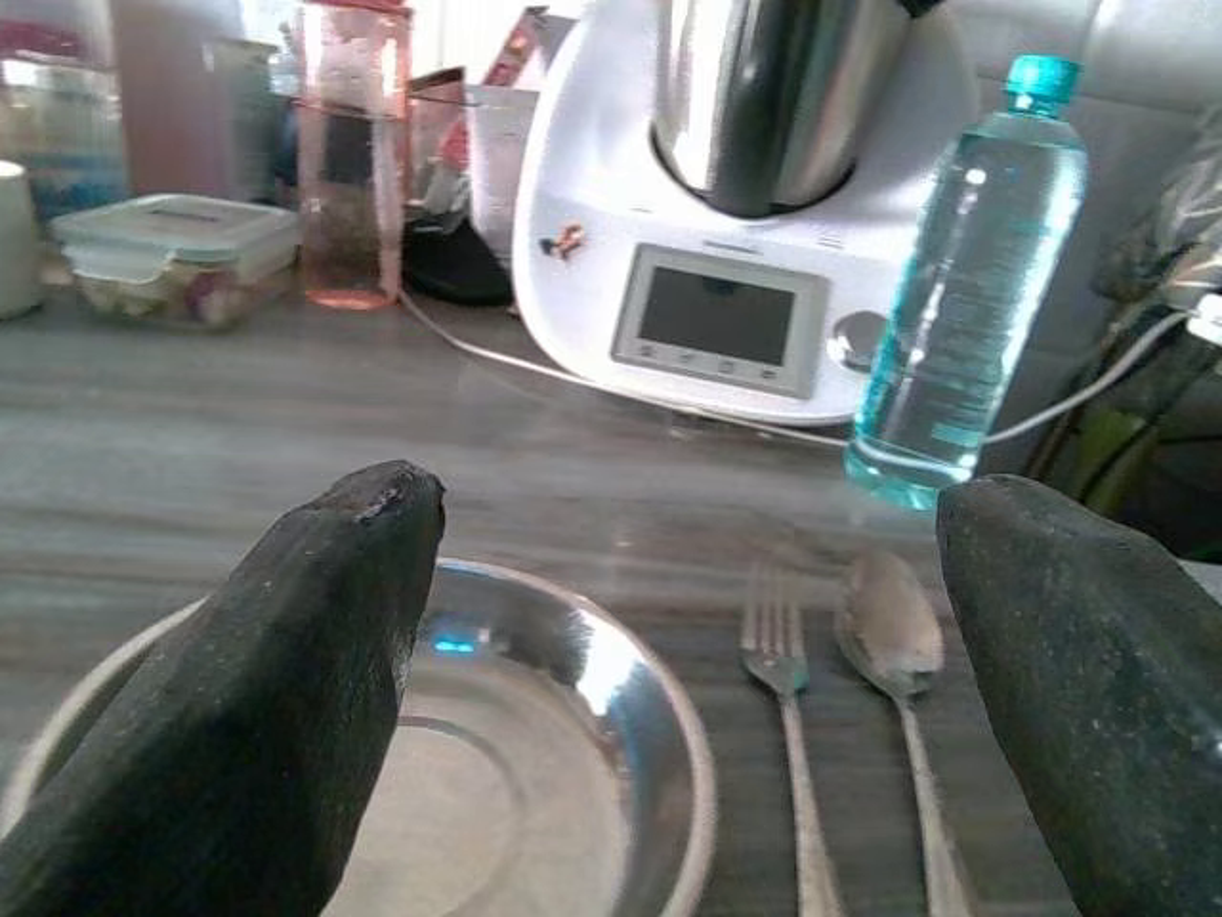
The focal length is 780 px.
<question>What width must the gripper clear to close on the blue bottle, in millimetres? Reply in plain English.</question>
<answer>Maybe 66 millimeters.</answer>
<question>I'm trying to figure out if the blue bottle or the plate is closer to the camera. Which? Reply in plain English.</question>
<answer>That would be the plate.</answer>
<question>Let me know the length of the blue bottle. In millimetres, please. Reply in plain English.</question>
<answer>I'd put the blue bottle at 226 millimeters.</answer>
